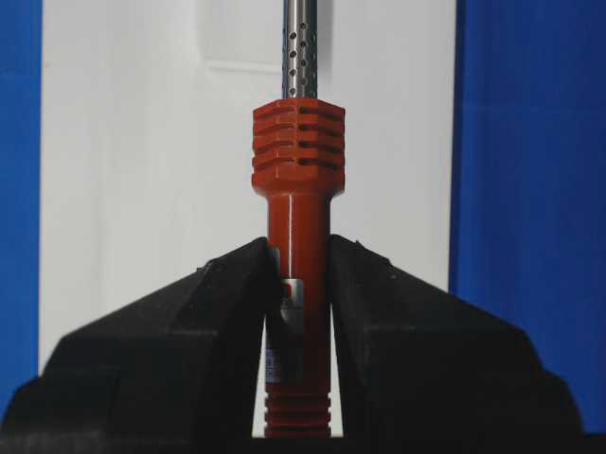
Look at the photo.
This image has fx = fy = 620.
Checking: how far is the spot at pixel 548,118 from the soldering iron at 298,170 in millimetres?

Around 273 millimeters.

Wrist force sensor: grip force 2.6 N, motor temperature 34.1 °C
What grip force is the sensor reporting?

It reports 2.6 N.

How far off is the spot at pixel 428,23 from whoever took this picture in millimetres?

Around 359 millimeters.

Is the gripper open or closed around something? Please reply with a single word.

Closed

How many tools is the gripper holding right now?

The gripper is holding one tool.

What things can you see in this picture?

I can see a red-handled tool with a perforated metal shaft, black gripper fingers, a white surface and blue areas on either side.

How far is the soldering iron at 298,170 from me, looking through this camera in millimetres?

Around 147 millimeters.

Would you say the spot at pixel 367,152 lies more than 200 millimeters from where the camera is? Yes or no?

Yes.

